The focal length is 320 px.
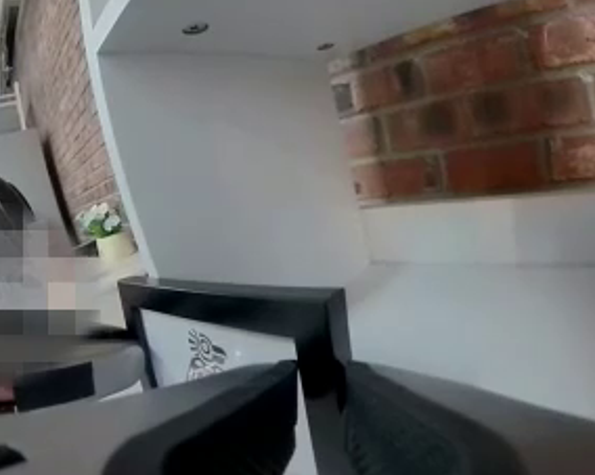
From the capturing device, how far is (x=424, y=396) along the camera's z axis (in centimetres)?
8.0

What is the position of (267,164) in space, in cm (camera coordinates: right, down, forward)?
(-2.4, -5.8, 24.5)

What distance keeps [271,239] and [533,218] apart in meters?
0.226

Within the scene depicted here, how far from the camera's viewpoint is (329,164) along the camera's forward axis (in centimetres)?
30.4

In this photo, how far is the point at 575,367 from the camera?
13.8 centimetres

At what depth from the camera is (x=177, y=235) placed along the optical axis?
0.192 meters

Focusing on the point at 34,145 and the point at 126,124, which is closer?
the point at 126,124

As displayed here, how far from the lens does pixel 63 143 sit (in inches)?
56.43

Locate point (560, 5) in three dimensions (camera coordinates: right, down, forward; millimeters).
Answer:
(256, -222, 200)

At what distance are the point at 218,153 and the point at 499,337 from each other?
0.229 meters

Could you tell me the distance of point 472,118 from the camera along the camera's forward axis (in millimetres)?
304

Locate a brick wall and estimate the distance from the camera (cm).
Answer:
(482,103), 29.1 cm

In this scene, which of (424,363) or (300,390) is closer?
(300,390)

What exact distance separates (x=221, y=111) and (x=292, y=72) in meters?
0.094

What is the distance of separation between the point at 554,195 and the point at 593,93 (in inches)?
5.02

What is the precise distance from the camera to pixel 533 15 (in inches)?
8.72

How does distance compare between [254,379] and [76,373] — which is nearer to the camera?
[254,379]

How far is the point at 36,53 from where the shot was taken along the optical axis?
4.778 feet
